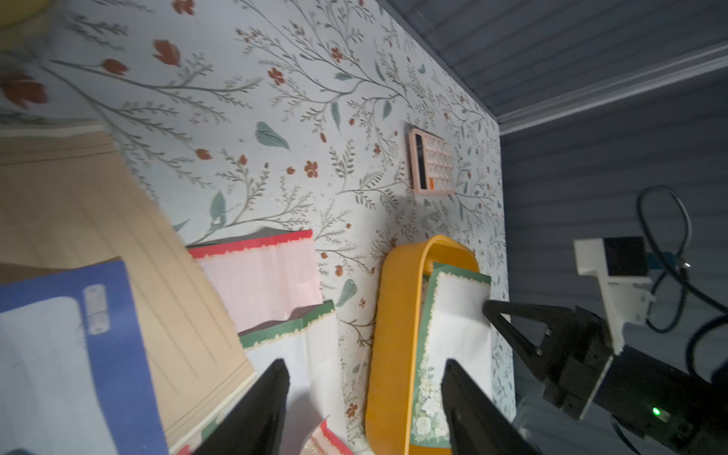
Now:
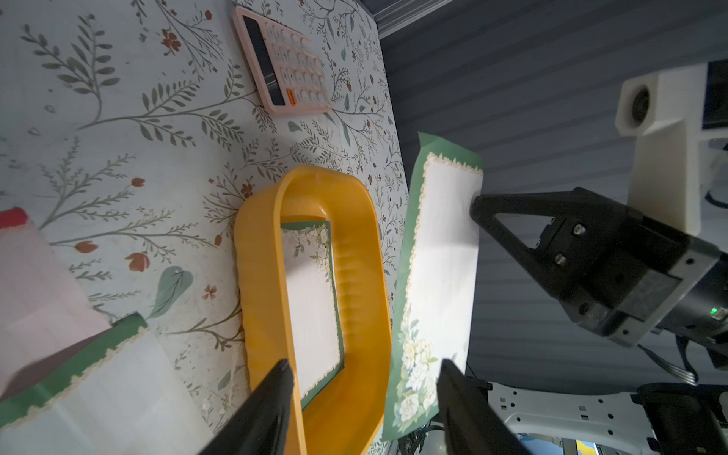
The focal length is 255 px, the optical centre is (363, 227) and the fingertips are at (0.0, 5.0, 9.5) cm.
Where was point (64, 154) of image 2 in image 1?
[328, 206]
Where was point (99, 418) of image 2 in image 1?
[311, 352]
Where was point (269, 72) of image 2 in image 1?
[421, 166]
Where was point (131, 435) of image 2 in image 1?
[316, 372]
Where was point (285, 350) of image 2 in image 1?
[409, 358]
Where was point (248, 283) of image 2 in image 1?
[385, 304]
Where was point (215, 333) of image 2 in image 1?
[359, 332]
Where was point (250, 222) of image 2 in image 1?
[395, 264]
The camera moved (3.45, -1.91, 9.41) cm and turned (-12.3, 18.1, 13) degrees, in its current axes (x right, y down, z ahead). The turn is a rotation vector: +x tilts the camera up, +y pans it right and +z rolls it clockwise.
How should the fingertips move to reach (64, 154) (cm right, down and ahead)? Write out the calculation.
In image 1: (328, 206)
Lens distortion: small
Without the rotation = (328, 206) rotated by (12.3, -18.1, -13) degrees = (225, 164)
Shift in x = 225 - 64 = 161 px
Pixels from centre = 225 - 363 = -138 px
Depth = (focal length · move right - pixels from centre · move ahead) / shift = (255 · 3.45 - (-138) · 9.41) / 161 = (879.75 - (-1298.58)) / 161 = 2178.33 / 161 = 13.5 cm
Right of the camera ≈ -15.8 cm
Down from the camera ≈ -3.6 cm
Offset = (right, down, depth) - fingertips = (-15.8, -3.6, 13.5) - (0.0, 5.0, 9.5) = (-15.8, -8.6, 4.0) cm
Between the fingers? no
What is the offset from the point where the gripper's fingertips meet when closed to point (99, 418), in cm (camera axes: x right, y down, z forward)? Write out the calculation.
In image 1: (311, 352)
Lens distortion: small
Without the rotation = (311, 352) rotated by (12.3, -18.1, -13) degrees = (253, 316)
Shift in x = 253 - 99 = 154 px
Pixels from centre = 253 - 363 = -110 px
Depth = (focal length · move right - pixels from centre · move ahead) / shift = (255 · 3.45 - (-110) · 9.41) / 154 = (879.75 - (-1035.1)) / 154 = 1914.85 / 154 = 12.4 cm
Right of the camera ≈ -12.9 cm
Down from the camera ≈ 8.7 cm
Offset = (right, down, depth) - fingertips = (-12.9, 8.7, 12.4) - (0.0, 5.0, 9.5) = (-12.9, 3.7, 2.9) cm
Between the fingers? no
